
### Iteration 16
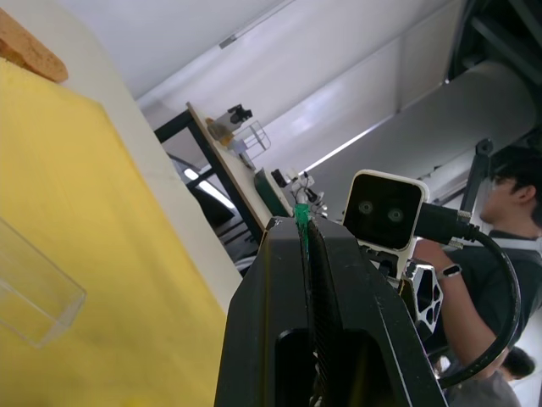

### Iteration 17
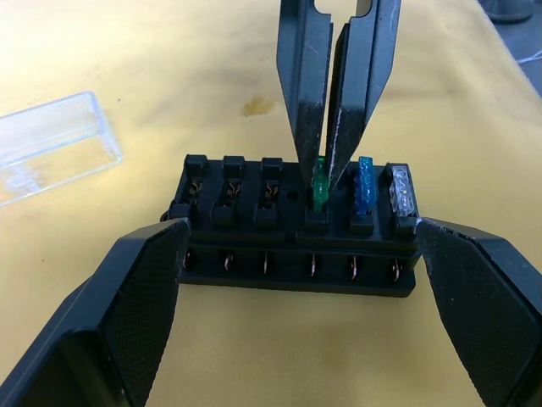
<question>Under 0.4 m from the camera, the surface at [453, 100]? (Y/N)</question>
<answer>Y</answer>
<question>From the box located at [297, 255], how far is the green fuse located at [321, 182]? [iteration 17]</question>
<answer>about 0.026 m</answer>
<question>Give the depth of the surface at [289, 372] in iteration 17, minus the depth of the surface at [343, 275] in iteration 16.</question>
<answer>0.037 m</answer>
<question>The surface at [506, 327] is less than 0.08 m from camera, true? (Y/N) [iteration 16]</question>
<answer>N</answer>
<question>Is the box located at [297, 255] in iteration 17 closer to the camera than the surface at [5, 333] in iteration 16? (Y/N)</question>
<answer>Y</answer>
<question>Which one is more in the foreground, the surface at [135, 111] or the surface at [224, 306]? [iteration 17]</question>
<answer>the surface at [224, 306]</answer>
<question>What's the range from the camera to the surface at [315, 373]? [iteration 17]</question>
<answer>about 0.103 m</answer>
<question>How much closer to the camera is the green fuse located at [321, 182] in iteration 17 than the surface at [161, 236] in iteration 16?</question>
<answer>0.327 m</answer>
